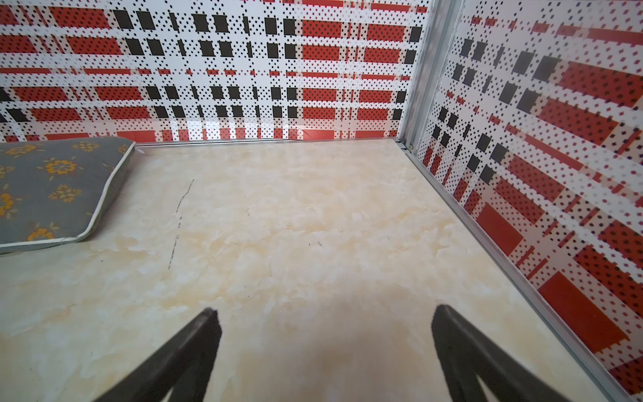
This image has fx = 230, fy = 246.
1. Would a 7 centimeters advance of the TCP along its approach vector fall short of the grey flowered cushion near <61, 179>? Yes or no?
Yes.
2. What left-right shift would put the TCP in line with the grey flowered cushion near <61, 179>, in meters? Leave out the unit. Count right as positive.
-0.289
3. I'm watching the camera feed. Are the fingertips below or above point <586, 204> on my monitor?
Below.
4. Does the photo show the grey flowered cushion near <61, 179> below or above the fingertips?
Above.
